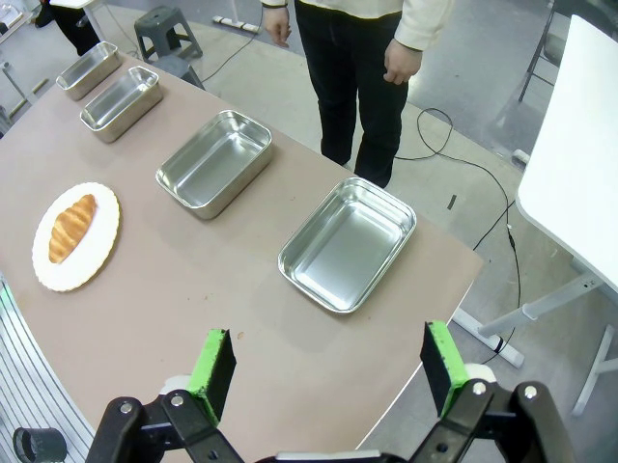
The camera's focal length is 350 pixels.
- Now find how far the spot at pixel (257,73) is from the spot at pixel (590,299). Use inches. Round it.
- Approximately 90 inches.
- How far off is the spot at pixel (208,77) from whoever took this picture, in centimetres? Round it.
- Looks like 207 centimetres.
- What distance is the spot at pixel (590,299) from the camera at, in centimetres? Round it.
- It's about 126 centimetres away.
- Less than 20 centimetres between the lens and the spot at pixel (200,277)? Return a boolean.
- False
